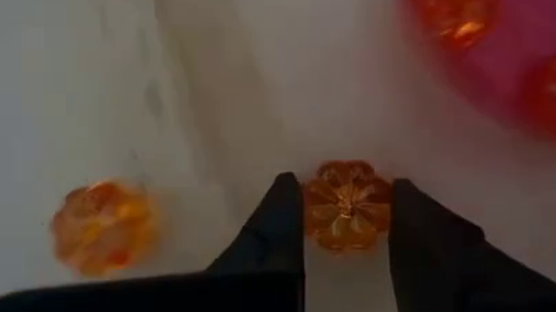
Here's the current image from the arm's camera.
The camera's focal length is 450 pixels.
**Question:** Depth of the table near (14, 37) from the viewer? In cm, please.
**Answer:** 13.3 centimetres

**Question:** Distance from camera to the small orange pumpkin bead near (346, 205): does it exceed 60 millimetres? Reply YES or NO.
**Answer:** YES

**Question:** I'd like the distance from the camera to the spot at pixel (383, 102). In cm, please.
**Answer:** 11.3 centimetres

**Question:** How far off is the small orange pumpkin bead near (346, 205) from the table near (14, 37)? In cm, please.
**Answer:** 10.5 centimetres

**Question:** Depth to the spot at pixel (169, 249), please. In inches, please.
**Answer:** 4.8 inches

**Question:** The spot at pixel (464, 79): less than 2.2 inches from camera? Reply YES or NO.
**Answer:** NO

